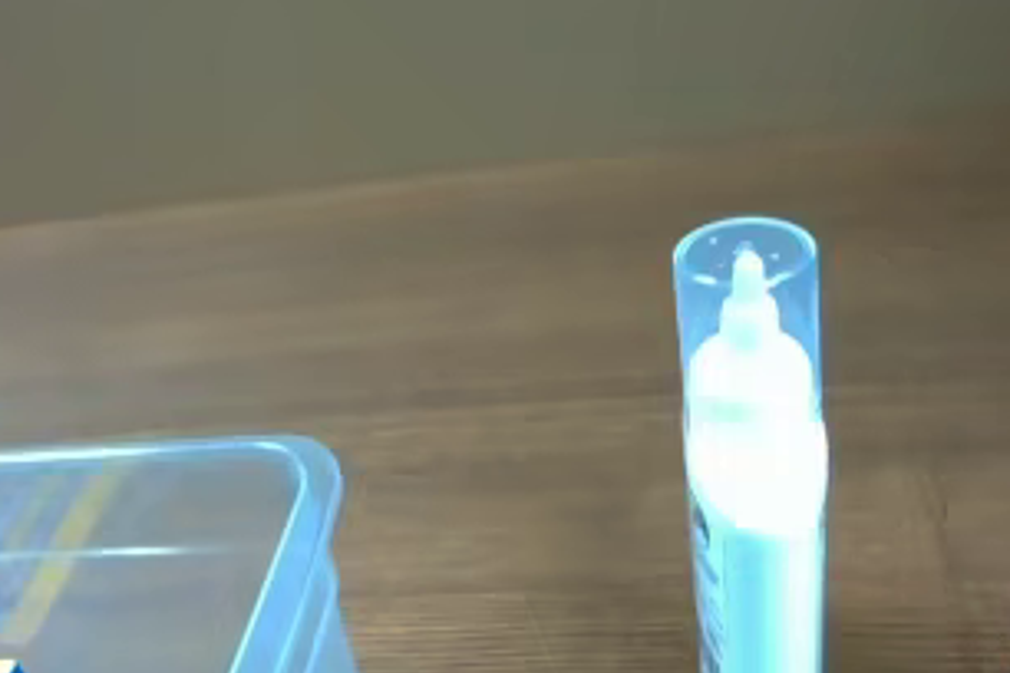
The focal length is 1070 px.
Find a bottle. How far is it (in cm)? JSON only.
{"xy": [747, 258], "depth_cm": 21.2}
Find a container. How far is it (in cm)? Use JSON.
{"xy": [110, 562], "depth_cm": 29.6}
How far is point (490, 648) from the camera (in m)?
0.322
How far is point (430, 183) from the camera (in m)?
0.613
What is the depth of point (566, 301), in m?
0.482
